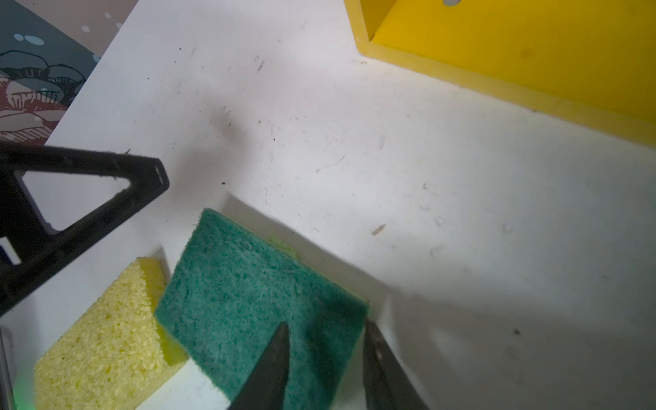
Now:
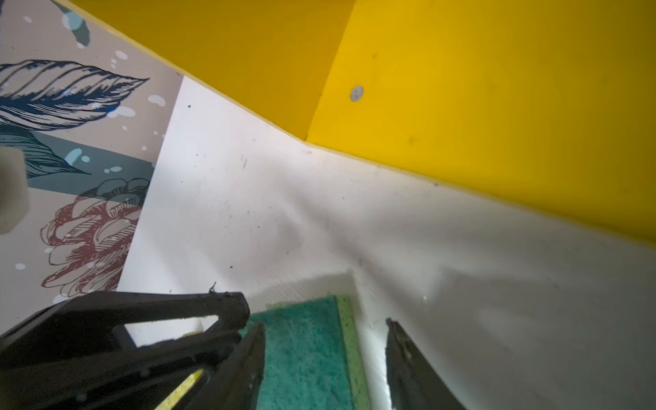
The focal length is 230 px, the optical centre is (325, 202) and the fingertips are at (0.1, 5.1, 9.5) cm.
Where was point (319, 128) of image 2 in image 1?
[392, 30]
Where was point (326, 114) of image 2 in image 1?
[405, 15]
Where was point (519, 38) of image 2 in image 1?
out of view
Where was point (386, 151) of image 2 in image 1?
[488, 62]
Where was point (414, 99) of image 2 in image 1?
[534, 11]
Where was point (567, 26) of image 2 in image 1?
out of view
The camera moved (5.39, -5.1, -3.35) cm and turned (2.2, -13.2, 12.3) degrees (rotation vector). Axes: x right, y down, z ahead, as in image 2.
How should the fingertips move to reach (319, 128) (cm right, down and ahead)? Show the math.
Match in image 1: (392, 30)
Lens distortion: small
Without the rotation = (392, 30) rotated by (-2.2, 13.2, -12.3) degrees = (410, 14)
Disparity in y = 14 − 128 = -114 px
Pixels from centre = 14 − 202 = -188 px
Depth = (focal length × move down − pixels from centre × move ahead) / disparity = (230 × (-5.1) − (-188) × (-3.35)) / (-114) = (-1173 − 629.8) / (-114) = -1802.8 / (-114) = 15.8 cm
Right of the camera ≈ -0.5 cm
Down from the camera ≈ -4.7 cm
Offset = (right, down, depth) − fingertips = (-0.5, -4.7, 15.8) − (0.1, 5.1, 9.5) = (-0.6, -9.8, 6.3) cm
Would the fingertips close on that exact spot? no
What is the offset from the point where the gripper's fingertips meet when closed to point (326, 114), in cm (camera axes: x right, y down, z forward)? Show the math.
Match in image 1: (405, 15)
Lens distortion: small
Without the rotation = (405, 15) rotated by (-2.2, 13.2, -12.3) degrees = (421, -6)
Disparity in y = -6 − 114 = -120 px
Pixels from centre = -6 − 202 = -208 px
Depth = (focal length × move down − pixels from centre × move ahead) / disparity = (230 × (-5.1) − (-208) × (-3.35)) / (-120) = (-1173 − 696.8) / (-120) = -1869.8 / (-120) = 15.6 cm
Right of the camera ≈ 0.0 cm
Down from the camera ≈ -5.5 cm
Offset = (right, down, depth) − fingertips = (0.0, -5.5, 15.6) − (0.1, 5.1, 9.5) = (-0.1, -10.6, 6.1) cm
Would the fingertips close on that exact spot? no
